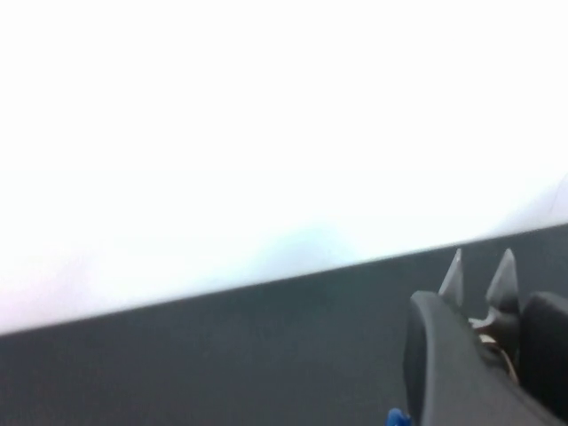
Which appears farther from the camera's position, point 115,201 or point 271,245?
point 271,245

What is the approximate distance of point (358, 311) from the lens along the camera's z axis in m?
0.357

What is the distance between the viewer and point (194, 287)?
385 millimetres

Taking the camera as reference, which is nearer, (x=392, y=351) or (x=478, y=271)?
(x=392, y=351)

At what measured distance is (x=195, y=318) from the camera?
0.354m

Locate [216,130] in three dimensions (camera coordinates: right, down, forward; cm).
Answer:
(-3.5, -5.2, 29.5)

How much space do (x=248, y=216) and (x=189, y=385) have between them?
11.0 cm

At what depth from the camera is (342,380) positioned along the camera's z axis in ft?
1.057

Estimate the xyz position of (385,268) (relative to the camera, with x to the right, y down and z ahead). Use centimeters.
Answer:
(7.5, 3.1, 38.5)

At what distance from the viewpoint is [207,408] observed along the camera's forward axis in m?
0.311

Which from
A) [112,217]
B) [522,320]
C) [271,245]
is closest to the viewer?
[522,320]

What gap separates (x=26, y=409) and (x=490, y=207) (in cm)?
34.4

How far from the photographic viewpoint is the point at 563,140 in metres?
0.382

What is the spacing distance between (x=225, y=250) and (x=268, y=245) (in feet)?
0.099

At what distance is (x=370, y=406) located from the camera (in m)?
0.310

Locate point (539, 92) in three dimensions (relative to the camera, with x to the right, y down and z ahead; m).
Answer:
(0.164, -0.084, 0.345)

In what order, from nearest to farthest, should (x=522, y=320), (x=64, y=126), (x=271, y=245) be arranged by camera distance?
1. (x=522, y=320)
2. (x=64, y=126)
3. (x=271, y=245)

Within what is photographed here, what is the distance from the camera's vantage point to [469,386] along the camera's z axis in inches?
2.89

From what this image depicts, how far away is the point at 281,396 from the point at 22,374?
0.510 ft

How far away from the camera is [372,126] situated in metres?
0.326

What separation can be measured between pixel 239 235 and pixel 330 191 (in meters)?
0.068

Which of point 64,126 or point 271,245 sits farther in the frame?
point 271,245
